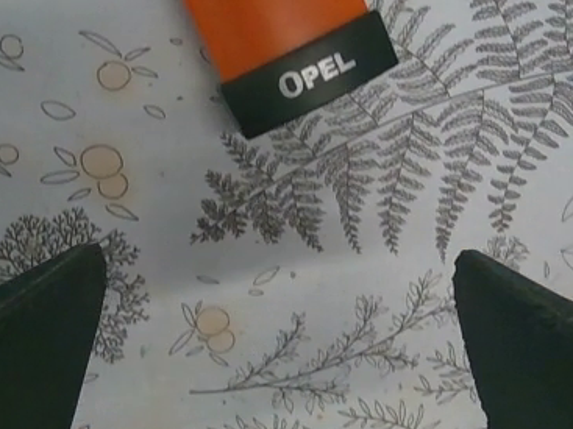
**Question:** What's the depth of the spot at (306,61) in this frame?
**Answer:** From the viewpoint of this photo, the spot at (306,61) is 0.150 m away.

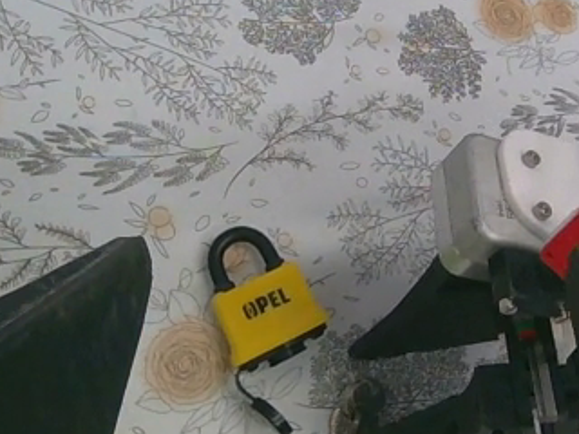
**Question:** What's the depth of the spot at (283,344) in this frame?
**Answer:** From the viewpoint of this photo, the spot at (283,344) is 0.331 m away.

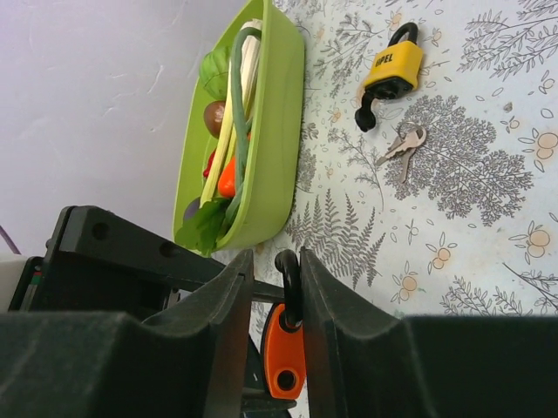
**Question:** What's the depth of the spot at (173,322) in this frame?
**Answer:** From the viewpoint of this photo, the spot at (173,322) is 0.071 m away.

